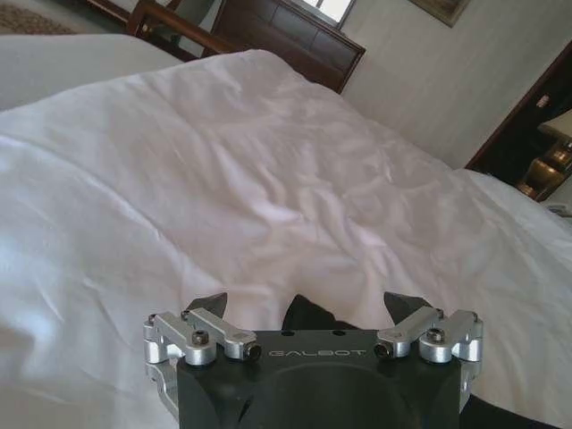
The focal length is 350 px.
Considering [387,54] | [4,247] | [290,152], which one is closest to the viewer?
[4,247]

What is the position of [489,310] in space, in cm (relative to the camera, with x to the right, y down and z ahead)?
(26.6, 12.1, 46.2)

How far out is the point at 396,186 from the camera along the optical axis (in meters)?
0.723

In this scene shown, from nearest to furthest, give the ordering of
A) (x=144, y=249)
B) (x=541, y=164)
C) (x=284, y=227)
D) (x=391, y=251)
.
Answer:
1. (x=144, y=249)
2. (x=284, y=227)
3. (x=391, y=251)
4. (x=541, y=164)

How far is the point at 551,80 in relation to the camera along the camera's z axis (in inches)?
121.61

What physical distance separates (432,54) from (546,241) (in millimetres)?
2622

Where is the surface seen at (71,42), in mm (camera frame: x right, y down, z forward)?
(-625, -512, 1009)

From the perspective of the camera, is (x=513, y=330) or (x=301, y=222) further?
(x=513, y=330)

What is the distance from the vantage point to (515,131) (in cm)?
329.8

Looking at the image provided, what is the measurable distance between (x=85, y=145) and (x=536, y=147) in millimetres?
3974

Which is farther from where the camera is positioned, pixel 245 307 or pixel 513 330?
pixel 513 330

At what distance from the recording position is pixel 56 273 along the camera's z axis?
0.610 ft

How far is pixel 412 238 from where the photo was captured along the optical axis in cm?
51.2

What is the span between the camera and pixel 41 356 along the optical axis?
0.161 metres

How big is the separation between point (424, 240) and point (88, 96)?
0.468 m

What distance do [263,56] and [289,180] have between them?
3.041 ft

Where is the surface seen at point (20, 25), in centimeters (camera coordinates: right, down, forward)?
(-155.7, -112.7, 203.2)

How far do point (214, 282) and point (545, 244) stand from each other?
1240 millimetres

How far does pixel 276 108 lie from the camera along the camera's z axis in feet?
2.578

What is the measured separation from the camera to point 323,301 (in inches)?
11.78

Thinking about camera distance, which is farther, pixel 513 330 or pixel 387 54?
pixel 387 54

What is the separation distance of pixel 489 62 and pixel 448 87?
1.279 feet

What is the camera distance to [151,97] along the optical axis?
1.295 ft
